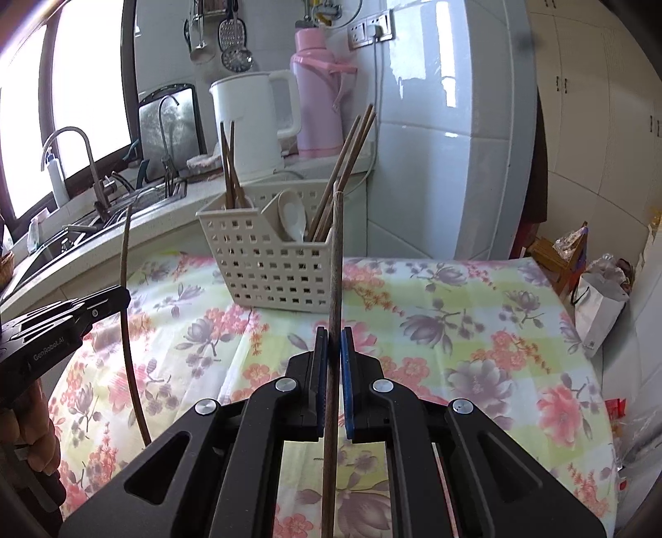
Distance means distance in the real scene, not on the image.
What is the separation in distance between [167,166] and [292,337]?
0.799m

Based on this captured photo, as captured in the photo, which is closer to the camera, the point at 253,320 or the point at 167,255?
the point at 253,320

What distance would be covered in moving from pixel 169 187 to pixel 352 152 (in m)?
0.520

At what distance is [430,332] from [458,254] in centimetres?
32.1

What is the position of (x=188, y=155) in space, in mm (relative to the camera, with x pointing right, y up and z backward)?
(-546, 445, -779)

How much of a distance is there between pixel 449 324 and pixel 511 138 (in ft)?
1.618

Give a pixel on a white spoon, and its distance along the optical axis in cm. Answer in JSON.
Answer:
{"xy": [291, 214], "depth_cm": 31.2}

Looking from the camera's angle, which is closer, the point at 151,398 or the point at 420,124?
the point at 151,398

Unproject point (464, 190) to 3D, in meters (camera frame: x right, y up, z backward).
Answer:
(0.261, 0.164, -0.438)

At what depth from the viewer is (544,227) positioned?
1.560m

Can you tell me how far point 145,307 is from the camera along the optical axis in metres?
0.351

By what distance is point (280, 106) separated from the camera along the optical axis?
526 millimetres

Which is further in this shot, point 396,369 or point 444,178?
point 444,178

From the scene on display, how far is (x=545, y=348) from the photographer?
23.5 centimetres

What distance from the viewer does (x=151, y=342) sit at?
11.57 inches

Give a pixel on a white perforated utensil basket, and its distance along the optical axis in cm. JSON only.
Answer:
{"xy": [272, 264], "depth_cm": 28.6}

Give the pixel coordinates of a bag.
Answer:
[600,302]

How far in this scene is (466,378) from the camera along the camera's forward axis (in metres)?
0.231

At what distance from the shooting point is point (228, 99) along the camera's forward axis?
0.422m

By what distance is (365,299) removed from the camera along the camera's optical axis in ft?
1.120
